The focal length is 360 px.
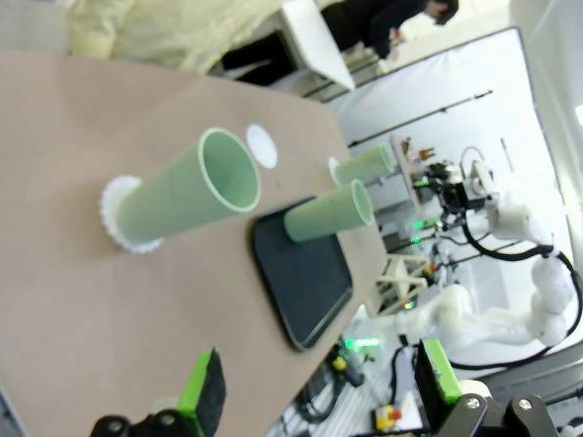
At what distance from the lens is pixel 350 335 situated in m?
1.14

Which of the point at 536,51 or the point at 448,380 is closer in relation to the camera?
the point at 448,380

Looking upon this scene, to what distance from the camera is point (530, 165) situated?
2.84m

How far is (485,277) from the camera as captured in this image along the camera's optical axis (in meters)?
2.54

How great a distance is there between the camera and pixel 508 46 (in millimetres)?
2537

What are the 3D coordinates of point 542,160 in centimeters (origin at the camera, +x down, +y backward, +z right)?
(-56.7, -281.5, 239.0)

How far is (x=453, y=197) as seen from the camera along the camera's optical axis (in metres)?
0.80

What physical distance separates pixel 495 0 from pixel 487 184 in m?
3.94

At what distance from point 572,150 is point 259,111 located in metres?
3.88

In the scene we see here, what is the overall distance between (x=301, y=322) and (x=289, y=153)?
38.8 cm

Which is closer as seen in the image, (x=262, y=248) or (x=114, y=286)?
(x=114, y=286)

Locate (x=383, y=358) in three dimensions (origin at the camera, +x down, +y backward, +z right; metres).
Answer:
(0.465, -1.116, 0.310)

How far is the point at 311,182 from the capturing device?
88.8cm

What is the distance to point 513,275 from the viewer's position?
2405 mm

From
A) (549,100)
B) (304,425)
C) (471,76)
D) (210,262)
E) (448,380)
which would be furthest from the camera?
(549,100)

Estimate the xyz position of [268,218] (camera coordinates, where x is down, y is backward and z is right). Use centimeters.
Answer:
(-0.1, -66.3, -4.3)

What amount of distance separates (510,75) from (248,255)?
3.20 meters

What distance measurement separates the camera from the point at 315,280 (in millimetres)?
752

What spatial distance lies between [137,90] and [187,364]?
39.0 centimetres

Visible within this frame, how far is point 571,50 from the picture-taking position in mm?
2333

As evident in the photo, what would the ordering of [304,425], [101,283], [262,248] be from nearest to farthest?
[101,283]
[262,248]
[304,425]

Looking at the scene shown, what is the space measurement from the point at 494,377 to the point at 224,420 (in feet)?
11.30

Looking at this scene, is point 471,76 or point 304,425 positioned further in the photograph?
point 471,76
